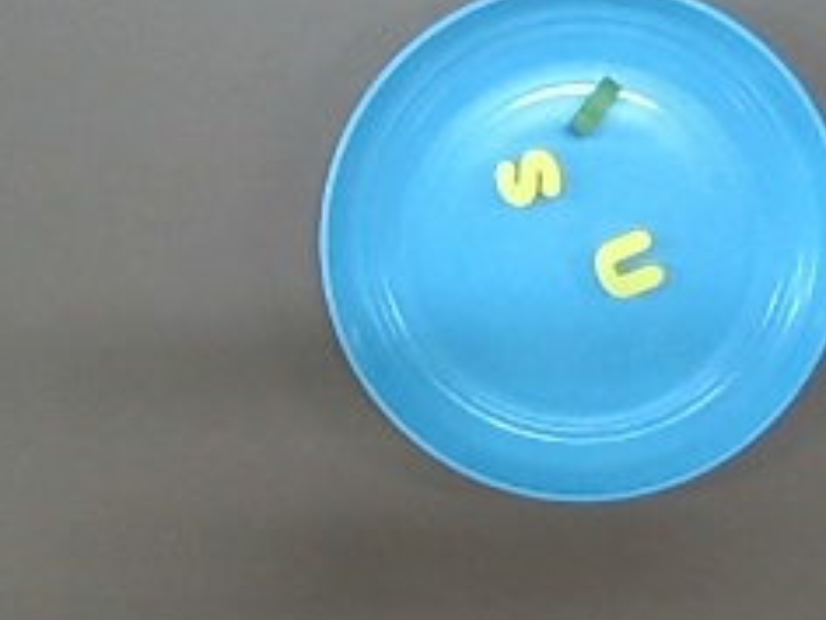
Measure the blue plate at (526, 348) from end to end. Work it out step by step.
Physical span ≈ 19.5 cm
Edge pixels: (352, 356), (822, 121)
Span in pixels = √((822 − 352)² + (356 − 121)²) = 525 px
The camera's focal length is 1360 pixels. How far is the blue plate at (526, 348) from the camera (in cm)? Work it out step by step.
Depth = focal length × physical span / span in pixels = 1360 × 19.5 / 525 = 50.5 cm
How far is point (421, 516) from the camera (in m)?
0.55
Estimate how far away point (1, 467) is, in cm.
54.9
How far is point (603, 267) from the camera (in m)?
0.53
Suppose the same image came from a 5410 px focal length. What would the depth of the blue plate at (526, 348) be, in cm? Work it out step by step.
Depth = focal length × physical span / span in pixels = 5410 × 19.5 / 525 = 200.9 cm
